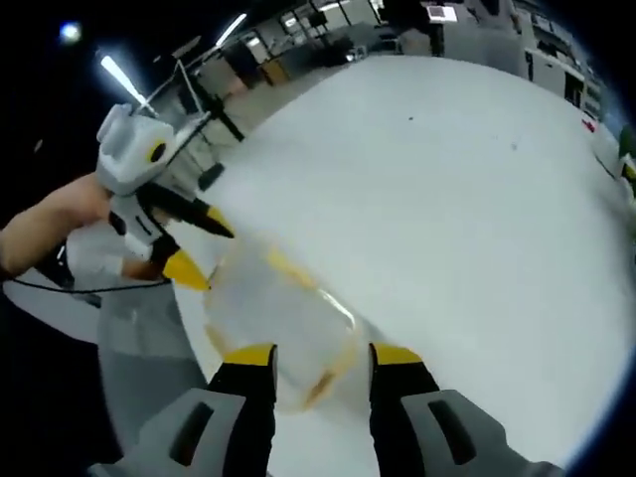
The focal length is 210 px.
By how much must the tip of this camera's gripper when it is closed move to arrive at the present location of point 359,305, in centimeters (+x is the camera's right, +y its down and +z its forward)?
(3.0, 1.1, 9.4)

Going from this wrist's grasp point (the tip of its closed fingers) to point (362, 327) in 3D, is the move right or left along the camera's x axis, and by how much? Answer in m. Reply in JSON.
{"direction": "right", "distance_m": 0.032}

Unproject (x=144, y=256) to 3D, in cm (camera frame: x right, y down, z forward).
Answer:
(-16.6, 1.1, 14.5)

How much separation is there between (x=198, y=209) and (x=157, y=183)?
6.3cm

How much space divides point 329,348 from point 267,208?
257 mm

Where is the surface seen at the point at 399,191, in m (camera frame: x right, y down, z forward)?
(0.108, -0.075, 0.271)

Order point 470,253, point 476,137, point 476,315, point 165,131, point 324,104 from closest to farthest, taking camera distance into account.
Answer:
point 165,131 → point 476,315 → point 470,253 → point 476,137 → point 324,104

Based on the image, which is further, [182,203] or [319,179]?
[319,179]

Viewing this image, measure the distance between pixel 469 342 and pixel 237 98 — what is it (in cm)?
645.6

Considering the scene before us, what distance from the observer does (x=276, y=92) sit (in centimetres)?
325.5

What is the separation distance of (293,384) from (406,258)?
19.5 centimetres

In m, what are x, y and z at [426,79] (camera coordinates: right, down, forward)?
(0.312, -0.495, 0.418)

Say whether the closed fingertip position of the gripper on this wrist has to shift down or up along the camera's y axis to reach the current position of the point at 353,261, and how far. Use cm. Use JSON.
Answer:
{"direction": "up", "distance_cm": 3.5}

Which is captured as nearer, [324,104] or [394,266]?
[394,266]

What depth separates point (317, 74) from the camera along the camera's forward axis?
3.098 m

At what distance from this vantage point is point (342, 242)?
0.269 metres

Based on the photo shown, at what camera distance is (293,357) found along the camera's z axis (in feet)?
0.723

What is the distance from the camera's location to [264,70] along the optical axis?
3203mm

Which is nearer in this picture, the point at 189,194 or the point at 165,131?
the point at 165,131

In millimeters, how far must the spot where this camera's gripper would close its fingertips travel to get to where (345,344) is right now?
95

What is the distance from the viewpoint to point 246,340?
0.832 feet

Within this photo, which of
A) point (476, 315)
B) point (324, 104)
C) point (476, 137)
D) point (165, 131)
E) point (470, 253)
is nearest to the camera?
point (165, 131)

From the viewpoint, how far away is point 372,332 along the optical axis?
0.203m

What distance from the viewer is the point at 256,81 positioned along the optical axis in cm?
386.9

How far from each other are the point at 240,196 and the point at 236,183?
0.070m

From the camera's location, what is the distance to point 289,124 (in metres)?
0.524

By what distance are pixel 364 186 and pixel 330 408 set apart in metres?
0.296
